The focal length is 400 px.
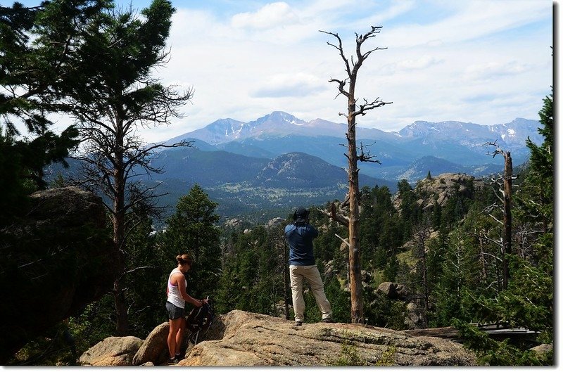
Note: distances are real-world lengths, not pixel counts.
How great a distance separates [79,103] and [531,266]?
11.9 m

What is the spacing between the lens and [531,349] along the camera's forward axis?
8039mm

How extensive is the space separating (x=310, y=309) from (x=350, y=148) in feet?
121

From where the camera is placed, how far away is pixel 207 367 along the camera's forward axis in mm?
6516

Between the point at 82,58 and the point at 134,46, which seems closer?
the point at 82,58

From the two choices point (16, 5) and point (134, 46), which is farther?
point (134, 46)

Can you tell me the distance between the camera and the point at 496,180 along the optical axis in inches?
492

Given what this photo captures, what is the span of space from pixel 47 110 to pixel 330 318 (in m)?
7.80

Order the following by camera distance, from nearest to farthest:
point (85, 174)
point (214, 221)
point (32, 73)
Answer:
point (32, 73) < point (85, 174) < point (214, 221)

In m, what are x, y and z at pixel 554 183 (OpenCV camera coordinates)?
(5.20, -0.05, 7.57)

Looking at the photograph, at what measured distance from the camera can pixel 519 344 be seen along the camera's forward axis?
9398mm

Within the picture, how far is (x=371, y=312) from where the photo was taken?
3756 cm

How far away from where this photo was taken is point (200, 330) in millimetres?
9398

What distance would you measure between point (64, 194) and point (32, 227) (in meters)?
1.91

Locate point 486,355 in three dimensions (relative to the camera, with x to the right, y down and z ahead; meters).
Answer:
(3.81, 3.15, 7.37)

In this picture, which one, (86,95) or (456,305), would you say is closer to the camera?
(86,95)

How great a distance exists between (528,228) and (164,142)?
65.4 ft

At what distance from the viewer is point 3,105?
693 cm

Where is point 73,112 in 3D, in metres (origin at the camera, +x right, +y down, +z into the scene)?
(-5.27, -1.85, 10.05)

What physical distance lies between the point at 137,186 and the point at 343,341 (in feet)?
35.9

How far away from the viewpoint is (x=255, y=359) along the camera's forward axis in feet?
22.0

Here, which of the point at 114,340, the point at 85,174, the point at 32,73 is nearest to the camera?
the point at 32,73

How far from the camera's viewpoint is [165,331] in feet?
31.4
